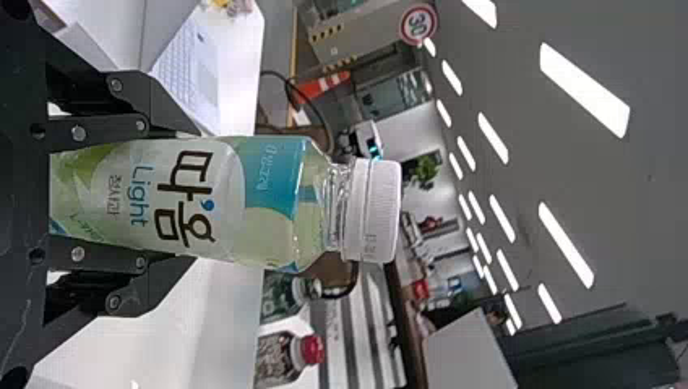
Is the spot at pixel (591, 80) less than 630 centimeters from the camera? yes
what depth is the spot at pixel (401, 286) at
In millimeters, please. 1301 millimeters
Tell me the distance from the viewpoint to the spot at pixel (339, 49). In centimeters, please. 782.7 centimeters
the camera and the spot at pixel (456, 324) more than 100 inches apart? no
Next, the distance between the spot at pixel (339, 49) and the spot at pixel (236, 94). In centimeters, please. 734.2 centimeters
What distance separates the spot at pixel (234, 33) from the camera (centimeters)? 126.7 centimeters
